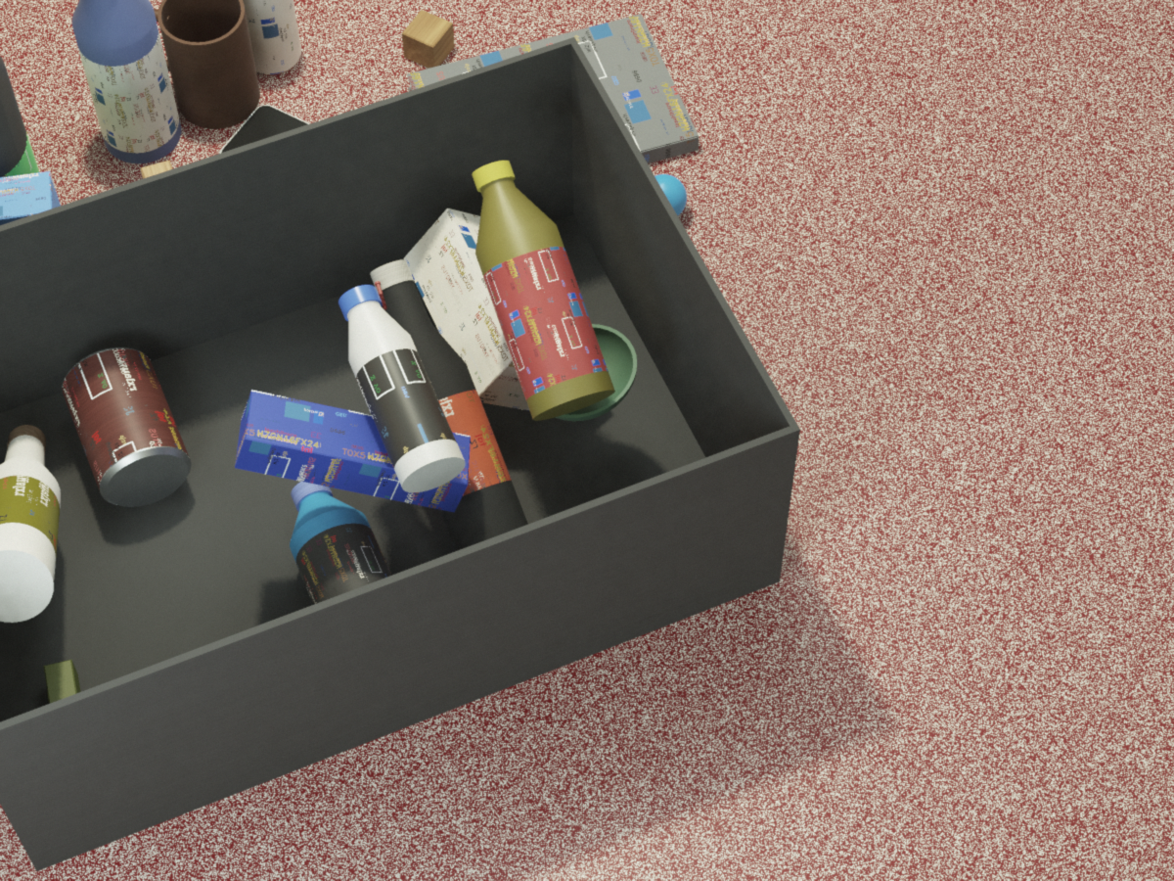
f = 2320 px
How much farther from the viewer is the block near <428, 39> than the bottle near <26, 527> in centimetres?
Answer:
39
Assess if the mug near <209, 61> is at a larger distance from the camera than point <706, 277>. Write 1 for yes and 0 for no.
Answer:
1
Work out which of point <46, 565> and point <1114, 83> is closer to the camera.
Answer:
point <46, 565>
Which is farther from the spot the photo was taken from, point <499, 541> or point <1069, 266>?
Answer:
point <1069, 266>
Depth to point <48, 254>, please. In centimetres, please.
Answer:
177
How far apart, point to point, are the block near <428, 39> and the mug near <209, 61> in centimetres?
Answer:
20
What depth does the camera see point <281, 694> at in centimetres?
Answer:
163
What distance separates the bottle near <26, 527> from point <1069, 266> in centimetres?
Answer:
89
